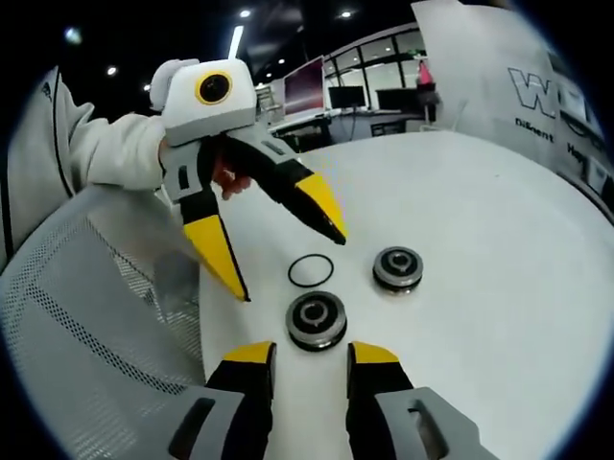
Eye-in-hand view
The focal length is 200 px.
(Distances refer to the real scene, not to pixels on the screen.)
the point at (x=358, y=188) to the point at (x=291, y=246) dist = 165 mm.
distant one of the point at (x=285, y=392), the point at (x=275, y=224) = The point at (x=275, y=224).
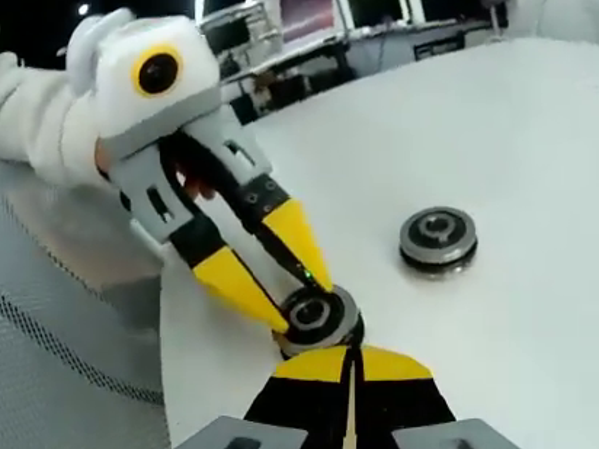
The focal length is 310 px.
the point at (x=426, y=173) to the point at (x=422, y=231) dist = 102 mm.
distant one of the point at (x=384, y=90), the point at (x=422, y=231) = The point at (x=384, y=90).
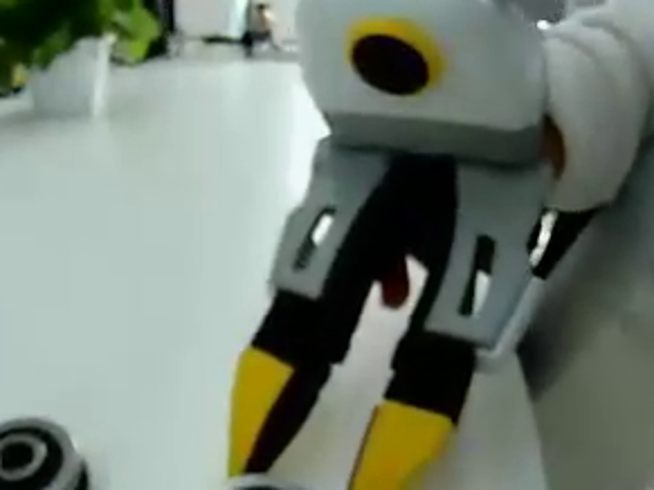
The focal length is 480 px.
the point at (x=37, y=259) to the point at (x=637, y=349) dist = 341 mm.
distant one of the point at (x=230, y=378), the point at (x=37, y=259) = The point at (x=37, y=259).
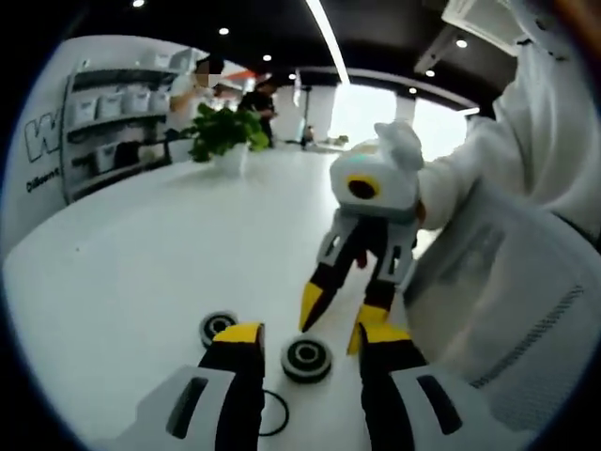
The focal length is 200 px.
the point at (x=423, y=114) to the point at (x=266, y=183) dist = 5080 mm.
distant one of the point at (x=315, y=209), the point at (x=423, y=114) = The point at (x=423, y=114).
